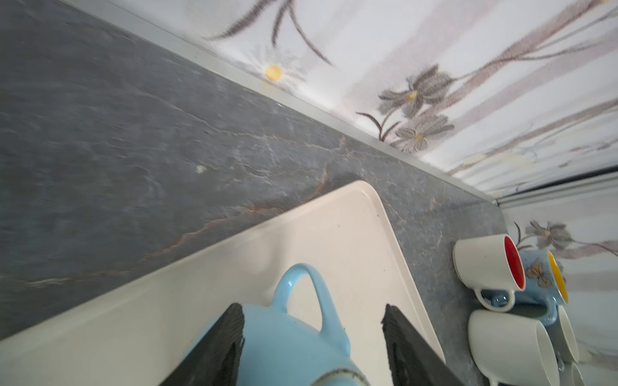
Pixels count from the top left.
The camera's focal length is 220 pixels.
<question>Which side edge of the image is the beige tray @ (119, 341) close to, left or right?</question>
<answer>left</answer>
<question>If the camera panned right, would the handle @ (486, 303)'s distance from the centre of the view grow?</question>
<answer>no</answer>
<question>For a person standing where the camera is and facing the same way, which hand, left or right, is farther from the beige tray @ (119, 341)?</question>
<answer>right</answer>
